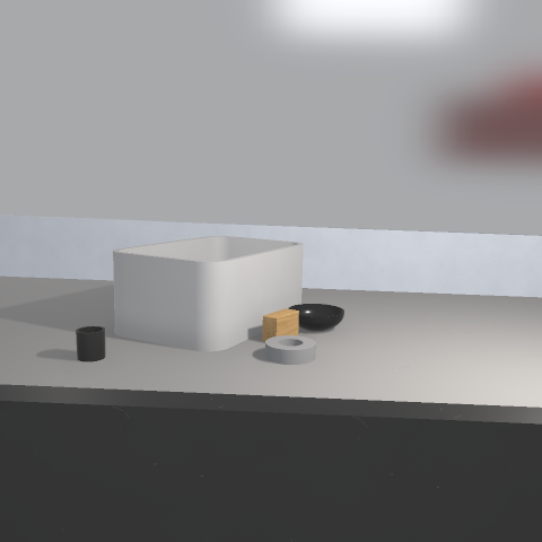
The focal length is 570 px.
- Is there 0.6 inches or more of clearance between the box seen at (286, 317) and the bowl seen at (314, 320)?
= No.
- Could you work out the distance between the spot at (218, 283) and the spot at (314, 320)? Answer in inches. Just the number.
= 6.5
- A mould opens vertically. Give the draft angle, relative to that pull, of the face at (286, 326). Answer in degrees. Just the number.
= 0
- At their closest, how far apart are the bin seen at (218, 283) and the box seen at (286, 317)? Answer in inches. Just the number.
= 1.0
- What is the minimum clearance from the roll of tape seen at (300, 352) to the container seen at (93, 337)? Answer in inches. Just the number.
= 7.8
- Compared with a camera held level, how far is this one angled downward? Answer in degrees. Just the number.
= 10
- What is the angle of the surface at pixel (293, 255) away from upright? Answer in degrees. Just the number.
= 0
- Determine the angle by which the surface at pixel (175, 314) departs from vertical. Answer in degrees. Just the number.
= 0
